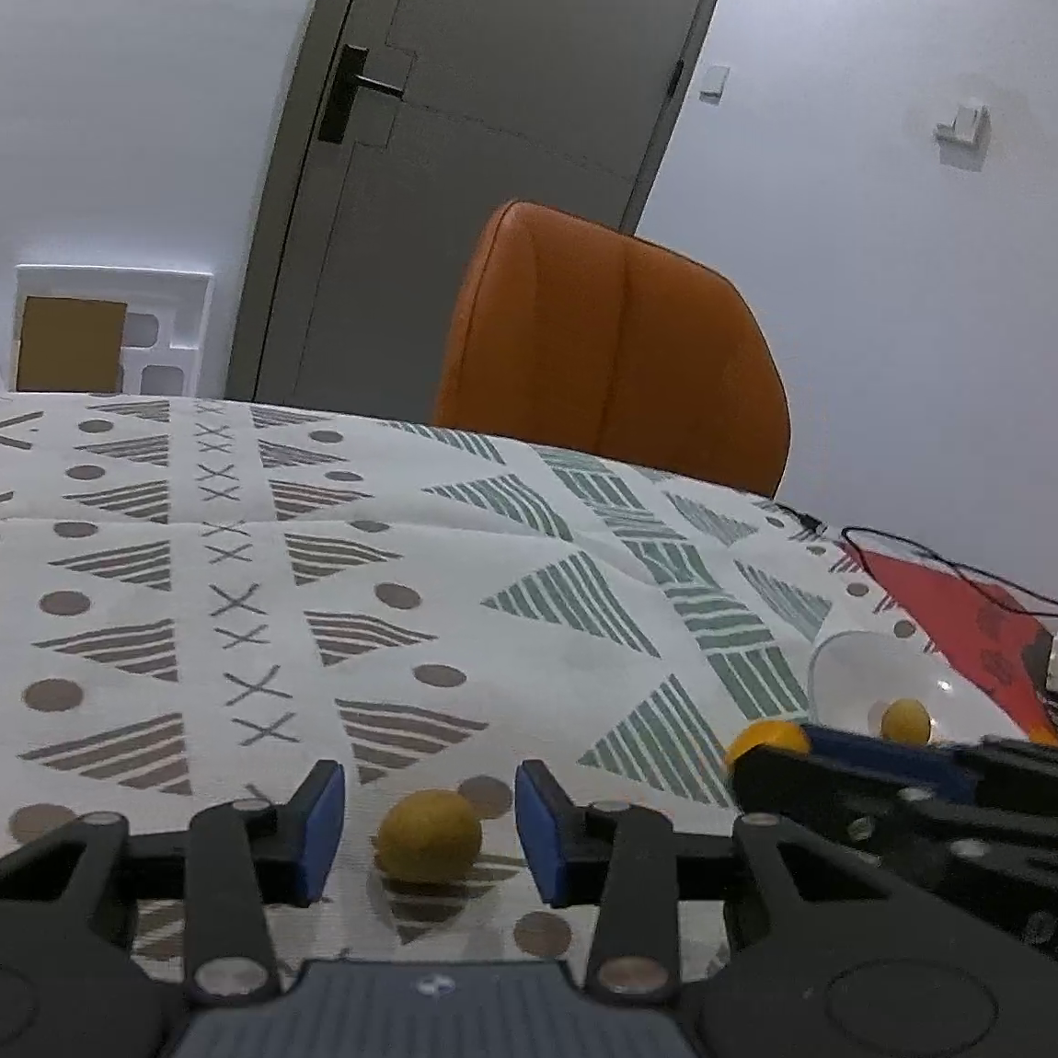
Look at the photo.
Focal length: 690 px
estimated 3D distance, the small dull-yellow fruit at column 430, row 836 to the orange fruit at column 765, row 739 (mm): 89
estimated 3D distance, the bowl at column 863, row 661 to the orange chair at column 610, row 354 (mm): 524
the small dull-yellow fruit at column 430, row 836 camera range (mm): 166
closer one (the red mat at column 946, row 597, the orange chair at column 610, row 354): red mat
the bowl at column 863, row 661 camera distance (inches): 11.1
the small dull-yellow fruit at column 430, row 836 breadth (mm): 28
